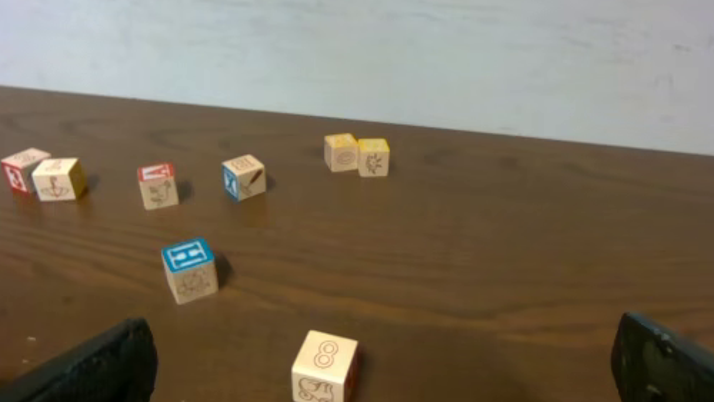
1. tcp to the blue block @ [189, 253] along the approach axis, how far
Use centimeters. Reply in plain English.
Moving straight along its axis, the tool tip reaches the level of the blue block @ [189, 253] after 20.4 centimeters.
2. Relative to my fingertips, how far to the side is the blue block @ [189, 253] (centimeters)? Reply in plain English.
I need to move sideways to line up with the blue block @ [189, 253], and the move is 13.2 centimeters left.
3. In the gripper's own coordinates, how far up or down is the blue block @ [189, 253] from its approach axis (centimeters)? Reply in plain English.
For the arm to point straight at the blue block @ [189, 253], its up/down shift in the end effector's frame is 10.8 centimeters down.
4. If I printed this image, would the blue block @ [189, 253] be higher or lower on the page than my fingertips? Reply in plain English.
The blue block @ [189, 253] is higher in the image.
